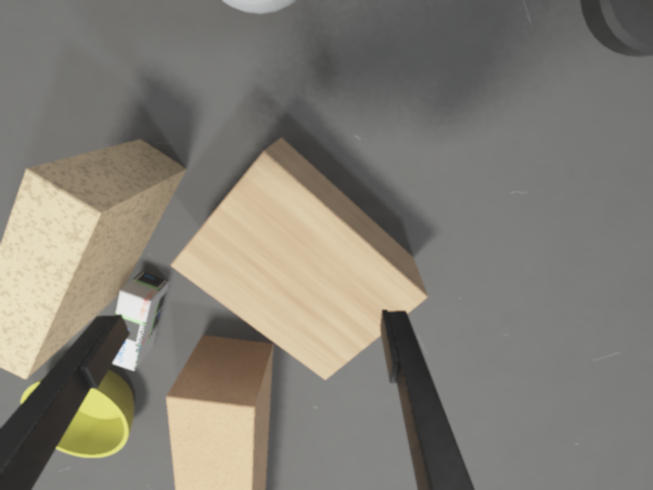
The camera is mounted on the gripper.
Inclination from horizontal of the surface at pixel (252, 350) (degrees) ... 90
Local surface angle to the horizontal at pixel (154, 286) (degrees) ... 90
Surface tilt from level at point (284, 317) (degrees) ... 0
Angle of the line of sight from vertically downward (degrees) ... 24
